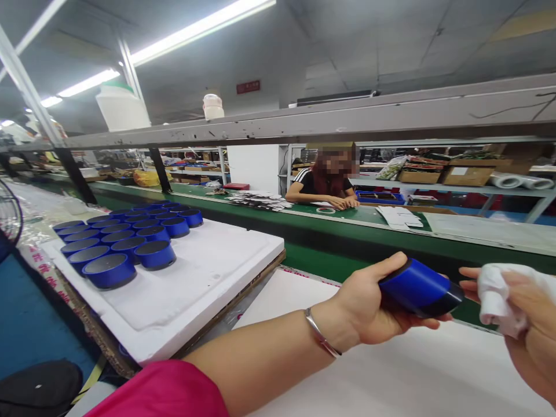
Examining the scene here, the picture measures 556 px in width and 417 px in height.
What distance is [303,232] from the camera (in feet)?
2.235

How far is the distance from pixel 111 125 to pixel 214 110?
399mm

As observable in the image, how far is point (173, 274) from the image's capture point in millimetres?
305

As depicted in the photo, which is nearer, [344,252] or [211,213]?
[344,252]

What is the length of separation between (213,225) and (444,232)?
2.709 feet

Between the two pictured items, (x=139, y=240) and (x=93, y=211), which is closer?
(x=139, y=240)

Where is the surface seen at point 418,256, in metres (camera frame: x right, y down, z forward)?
(0.404, 0.185, 0.555)

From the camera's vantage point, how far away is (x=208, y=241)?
0.417 m

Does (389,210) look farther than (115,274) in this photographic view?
Yes

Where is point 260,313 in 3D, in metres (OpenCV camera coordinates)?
(-0.034, 0.261, 0.333)

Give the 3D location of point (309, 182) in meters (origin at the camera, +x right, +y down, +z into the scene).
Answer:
(0.189, -0.210, 1.157)

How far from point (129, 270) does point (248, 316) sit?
0.771ft

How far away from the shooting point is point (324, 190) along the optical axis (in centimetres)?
118.5

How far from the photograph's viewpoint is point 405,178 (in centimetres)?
179.8

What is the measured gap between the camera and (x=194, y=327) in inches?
9.33

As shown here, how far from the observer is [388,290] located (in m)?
0.197

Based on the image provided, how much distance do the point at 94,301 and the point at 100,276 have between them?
52mm

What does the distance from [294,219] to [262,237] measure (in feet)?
1.118

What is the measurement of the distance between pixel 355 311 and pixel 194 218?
447 mm

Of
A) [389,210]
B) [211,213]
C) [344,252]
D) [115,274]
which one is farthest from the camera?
[389,210]

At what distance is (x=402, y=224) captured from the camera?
783mm

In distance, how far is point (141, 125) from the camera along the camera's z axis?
2.267ft

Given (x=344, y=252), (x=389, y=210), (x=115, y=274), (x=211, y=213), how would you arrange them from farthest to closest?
(x=389, y=210) > (x=211, y=213) > (x=344, y=252) > (x=115, y=274)
